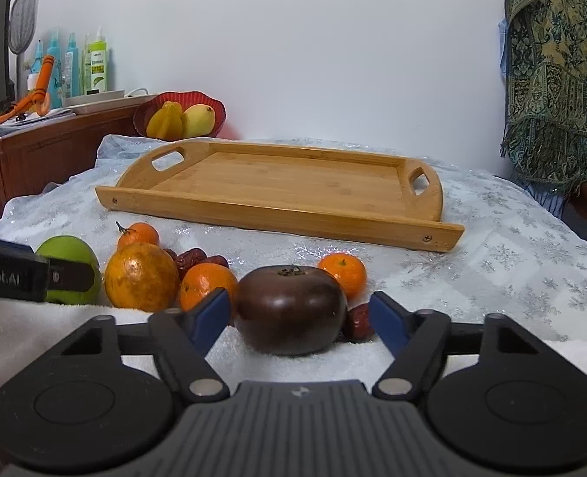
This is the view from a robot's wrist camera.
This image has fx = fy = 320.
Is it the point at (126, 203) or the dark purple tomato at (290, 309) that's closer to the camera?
the dark purple tomato at (290, 309)

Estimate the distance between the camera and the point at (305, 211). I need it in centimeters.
I'd say 27.9 centimeters.

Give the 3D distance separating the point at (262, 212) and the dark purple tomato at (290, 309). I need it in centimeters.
Close to 14.3 centimeters.

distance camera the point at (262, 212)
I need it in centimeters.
Looks like 28.8 centimeters.

